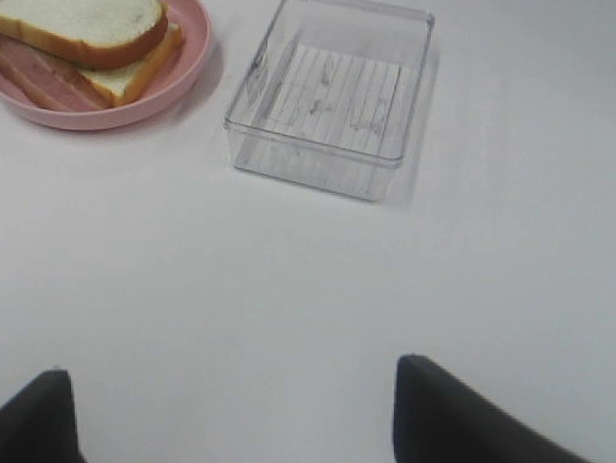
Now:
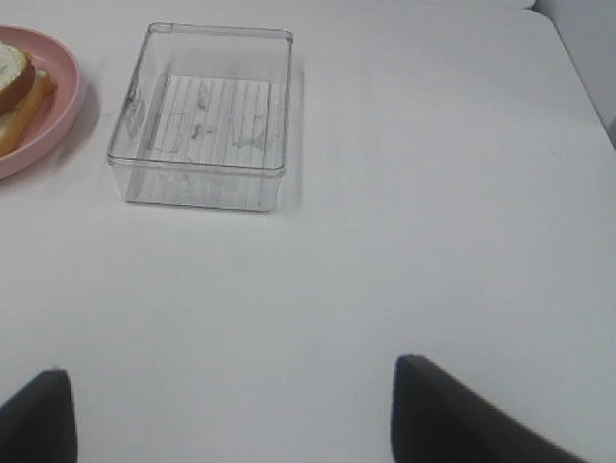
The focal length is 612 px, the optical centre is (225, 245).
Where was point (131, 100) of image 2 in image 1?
[257, 65]
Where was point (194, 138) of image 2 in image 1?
[312, 113]
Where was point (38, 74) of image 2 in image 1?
[171, 26]
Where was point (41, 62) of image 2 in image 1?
[175, 14]
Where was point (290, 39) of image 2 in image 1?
[431, 23]
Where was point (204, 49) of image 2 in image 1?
[338, 22]
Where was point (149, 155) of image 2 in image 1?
[264, 124]
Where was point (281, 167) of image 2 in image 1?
[398, 158]
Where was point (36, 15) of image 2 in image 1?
out of view
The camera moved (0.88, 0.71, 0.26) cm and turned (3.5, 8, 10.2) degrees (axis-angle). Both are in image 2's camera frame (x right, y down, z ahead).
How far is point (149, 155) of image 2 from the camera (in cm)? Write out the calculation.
Same point in image 1: (264, 124)
Lens distortion: small
With the camera's turn undone = (264, 124) rotated by (-3.5, -8, -10.2) degrees = (160, 165)
Disparity in x = 160 − 149 = 11 px
Pixels from centre = 160 − 225 = -65 px
Depth = (focal length × move right − pixels from centre × move ahead) ÷ disparity = (612 × 0.88 − (-65) × 0.26) ÷ 11 = (538.56 − (-16.9)) ÷ 11 = 555.46 ÷ 11 = 50.5 cm
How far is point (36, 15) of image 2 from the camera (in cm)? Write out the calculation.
Same point in image 1: out of view, so can't triangulate
Depth ≈ 65.1 cm
